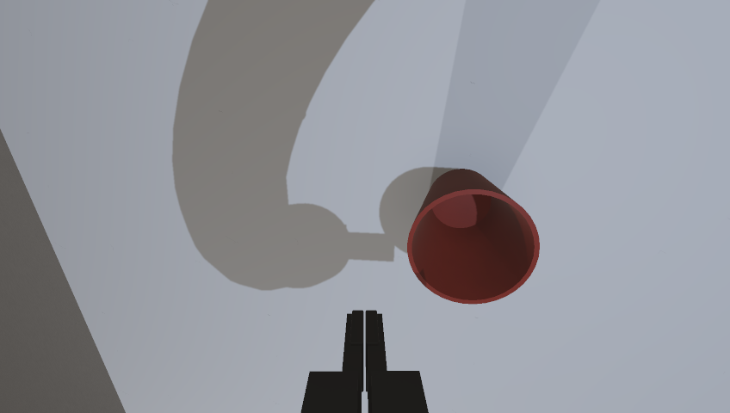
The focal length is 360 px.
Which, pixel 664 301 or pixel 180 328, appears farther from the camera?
pixel 180 328

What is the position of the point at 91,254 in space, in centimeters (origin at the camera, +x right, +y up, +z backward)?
(-30.8, -5.4, -40.8)

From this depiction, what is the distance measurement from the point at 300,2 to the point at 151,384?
48.6 centimetres

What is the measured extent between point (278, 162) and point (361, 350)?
22.2 cm

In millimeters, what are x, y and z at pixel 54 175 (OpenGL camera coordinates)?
(-325, 33, -379)

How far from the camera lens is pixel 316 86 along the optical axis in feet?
0.99

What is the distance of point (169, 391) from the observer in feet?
1.53

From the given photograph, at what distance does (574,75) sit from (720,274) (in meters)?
0.21

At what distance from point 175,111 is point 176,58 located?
4.6 centimetres

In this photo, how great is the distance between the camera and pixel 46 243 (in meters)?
1.28

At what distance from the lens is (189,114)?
32.9cm

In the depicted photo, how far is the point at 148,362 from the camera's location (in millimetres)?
454

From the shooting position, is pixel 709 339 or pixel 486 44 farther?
pixel 709 339

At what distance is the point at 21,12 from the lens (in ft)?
1.06

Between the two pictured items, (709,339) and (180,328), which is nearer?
(709,339)

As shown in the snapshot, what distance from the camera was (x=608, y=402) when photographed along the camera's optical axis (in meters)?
0.36

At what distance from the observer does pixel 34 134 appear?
36.5cm

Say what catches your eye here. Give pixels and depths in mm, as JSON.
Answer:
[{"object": "cup", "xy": [472, 240], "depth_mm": 296}]
